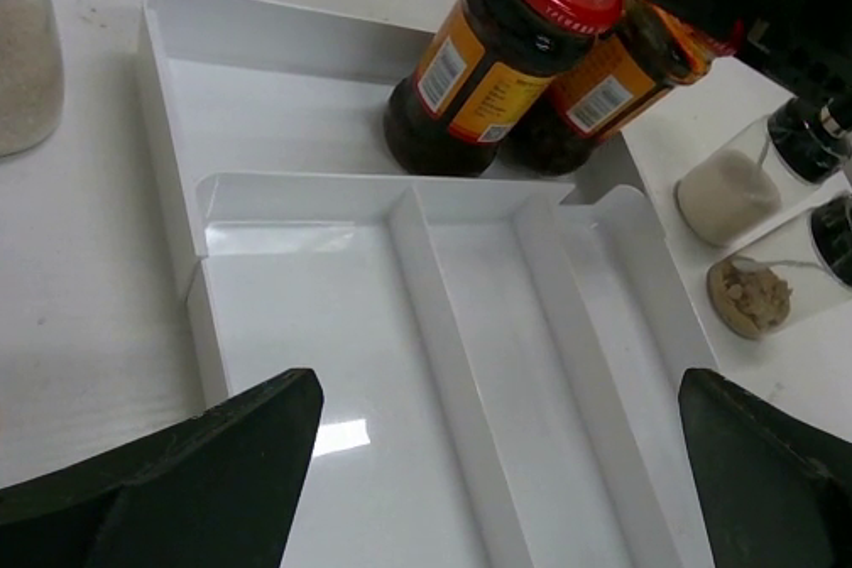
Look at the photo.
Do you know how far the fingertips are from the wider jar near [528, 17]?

186 mm

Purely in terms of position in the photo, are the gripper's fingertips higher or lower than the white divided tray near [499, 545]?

higher

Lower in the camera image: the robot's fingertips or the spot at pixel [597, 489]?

the spot at pixel [597, 489]

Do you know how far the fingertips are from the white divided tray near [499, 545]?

161 mm

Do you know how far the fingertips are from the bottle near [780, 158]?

355 mm

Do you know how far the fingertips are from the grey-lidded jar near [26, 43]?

213 mm

